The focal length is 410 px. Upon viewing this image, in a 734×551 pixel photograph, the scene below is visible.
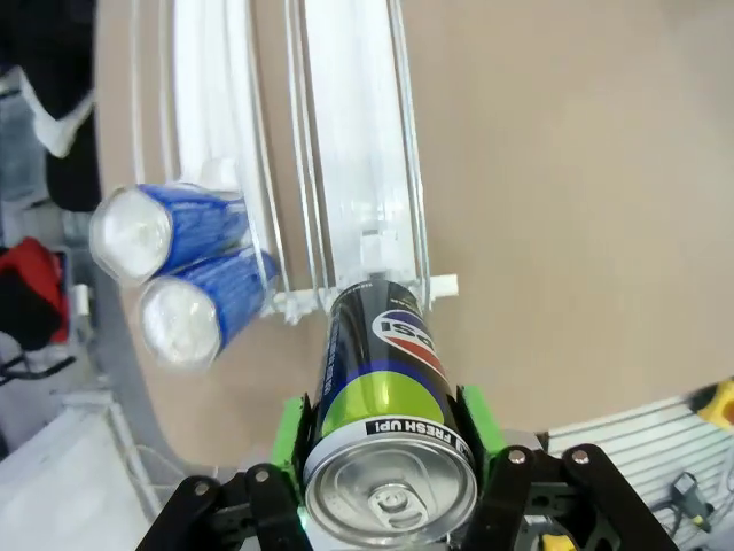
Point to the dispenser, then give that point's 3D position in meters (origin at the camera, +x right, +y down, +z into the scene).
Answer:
(357, 138), at (-0.014, -0.123, 0.305)

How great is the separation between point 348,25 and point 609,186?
0.855ft

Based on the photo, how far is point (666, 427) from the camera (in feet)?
1.75

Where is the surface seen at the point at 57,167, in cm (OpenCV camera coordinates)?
(-77.0, -31.6, 76.3)

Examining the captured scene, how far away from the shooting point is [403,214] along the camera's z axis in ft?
1.05

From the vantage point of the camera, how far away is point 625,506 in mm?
76

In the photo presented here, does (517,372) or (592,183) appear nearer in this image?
(592,183)

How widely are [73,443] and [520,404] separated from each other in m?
1.53

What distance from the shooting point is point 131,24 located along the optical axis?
27.8cm

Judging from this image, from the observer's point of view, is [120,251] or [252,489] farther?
[120,251]

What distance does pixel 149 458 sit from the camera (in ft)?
4.66

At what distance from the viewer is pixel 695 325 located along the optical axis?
13.82 inches

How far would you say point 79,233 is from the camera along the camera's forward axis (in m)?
1.22

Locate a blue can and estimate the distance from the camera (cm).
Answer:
(201, 316), 20.1 cm

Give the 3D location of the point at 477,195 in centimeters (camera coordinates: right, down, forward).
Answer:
(8.3, -8.2, 32.2)

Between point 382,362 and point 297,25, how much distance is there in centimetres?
29.0

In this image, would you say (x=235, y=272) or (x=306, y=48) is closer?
(x=235, y=272)

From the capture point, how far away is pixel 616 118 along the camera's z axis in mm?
303

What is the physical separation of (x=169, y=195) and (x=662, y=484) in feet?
2.70
